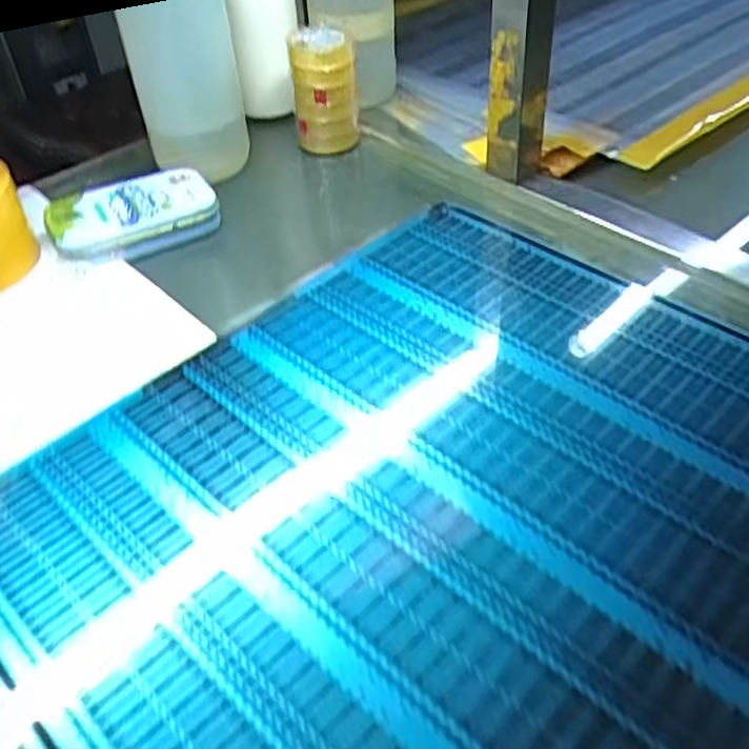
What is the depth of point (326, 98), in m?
0.545
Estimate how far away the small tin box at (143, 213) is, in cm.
50.9
